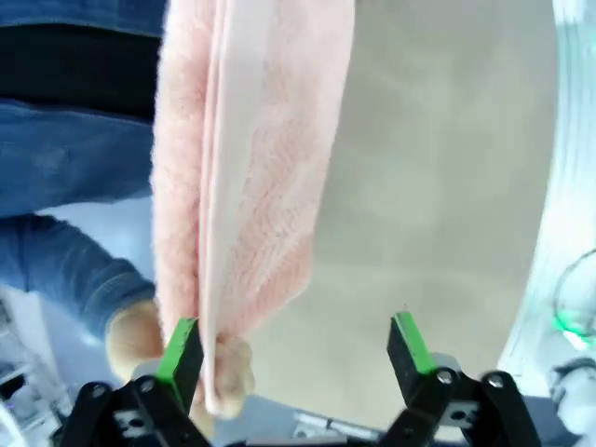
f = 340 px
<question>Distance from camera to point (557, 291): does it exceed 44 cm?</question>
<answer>yes</answer>
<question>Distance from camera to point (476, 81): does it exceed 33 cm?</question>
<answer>yes</answer>
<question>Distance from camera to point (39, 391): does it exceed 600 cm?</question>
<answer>no</answer>
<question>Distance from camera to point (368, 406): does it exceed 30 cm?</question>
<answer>yes</answer>
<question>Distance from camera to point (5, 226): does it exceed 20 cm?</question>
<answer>yes</answer>
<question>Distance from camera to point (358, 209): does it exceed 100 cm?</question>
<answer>no</answer>
